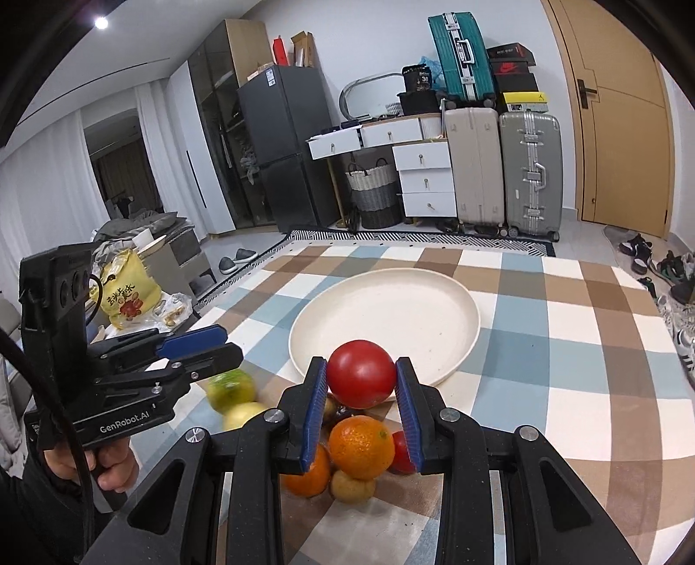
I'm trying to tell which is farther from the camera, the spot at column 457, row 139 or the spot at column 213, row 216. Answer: The spot at column 213, row 216
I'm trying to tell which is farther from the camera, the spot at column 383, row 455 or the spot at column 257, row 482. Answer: The spot at column 383, row 455
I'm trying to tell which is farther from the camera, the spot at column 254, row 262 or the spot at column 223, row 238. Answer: The spot at column 223, row 238
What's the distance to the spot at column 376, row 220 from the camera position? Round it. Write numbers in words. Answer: Two hundred sixteen centimetres
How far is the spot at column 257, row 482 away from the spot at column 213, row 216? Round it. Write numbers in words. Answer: Four hundred twenty centimetres
